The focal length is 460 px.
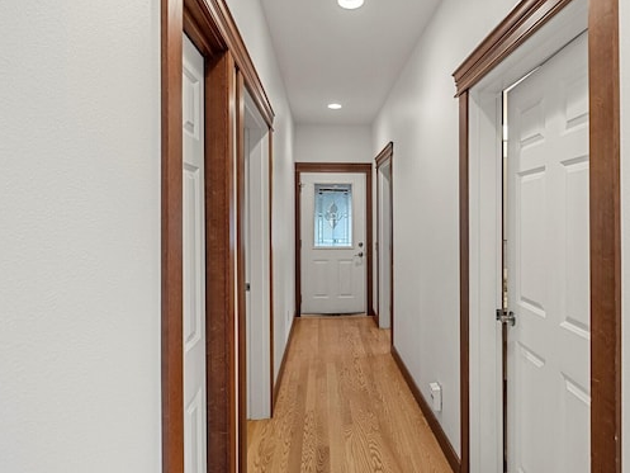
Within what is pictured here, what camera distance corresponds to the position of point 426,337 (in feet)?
9.66

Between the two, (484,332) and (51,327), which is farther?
(484,332)

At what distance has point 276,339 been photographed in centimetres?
349

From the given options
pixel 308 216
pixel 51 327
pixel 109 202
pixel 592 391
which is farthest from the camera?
pixel 308 216

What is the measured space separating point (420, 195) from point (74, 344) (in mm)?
2691

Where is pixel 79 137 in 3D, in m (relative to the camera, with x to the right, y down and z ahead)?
(-0.33, -0.14, 0.67)

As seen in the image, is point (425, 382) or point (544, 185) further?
point (425, 382)

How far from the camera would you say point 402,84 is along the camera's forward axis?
3744 millimetres

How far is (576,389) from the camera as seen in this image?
1.45 m

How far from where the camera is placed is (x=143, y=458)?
88 centimetres

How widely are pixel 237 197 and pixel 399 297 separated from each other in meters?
2.34

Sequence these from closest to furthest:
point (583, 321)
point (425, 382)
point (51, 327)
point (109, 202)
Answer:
1. point (51, 327)
2. point (109, 202)
3. point (583, 321)
4. point (425, 382)

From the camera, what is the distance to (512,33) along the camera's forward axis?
159 cm

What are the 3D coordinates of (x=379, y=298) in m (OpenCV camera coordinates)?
(0.80, 0.76, 5.63)

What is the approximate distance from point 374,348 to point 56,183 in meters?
4.30

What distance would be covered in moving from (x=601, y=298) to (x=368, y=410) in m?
2.25

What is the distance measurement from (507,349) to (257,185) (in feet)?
5.52

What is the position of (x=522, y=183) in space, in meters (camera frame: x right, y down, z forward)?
(0.84, -0.22, 1.83)

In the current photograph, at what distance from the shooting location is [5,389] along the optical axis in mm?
512

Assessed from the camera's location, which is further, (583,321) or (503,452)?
(503,452)

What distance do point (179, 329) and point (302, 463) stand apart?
168cm

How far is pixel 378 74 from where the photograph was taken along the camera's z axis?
12.7 ft

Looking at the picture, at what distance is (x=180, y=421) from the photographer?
3.46 ft
